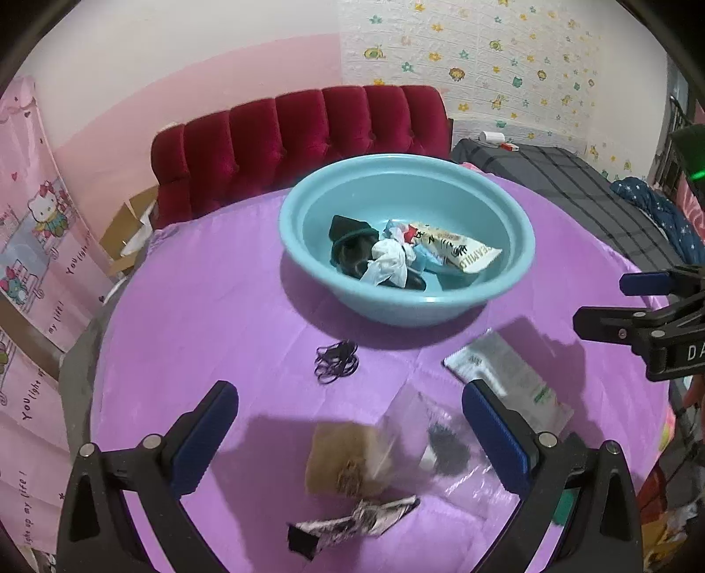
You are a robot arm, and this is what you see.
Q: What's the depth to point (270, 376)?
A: 25.2 centimetres
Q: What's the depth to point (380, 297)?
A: 18.6 centimetres
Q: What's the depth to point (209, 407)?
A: 8.4 centimetres
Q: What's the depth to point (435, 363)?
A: 25.4 centimetres
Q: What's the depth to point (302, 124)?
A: 84.5 centimetres
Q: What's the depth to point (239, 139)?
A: 80.9 centimetres
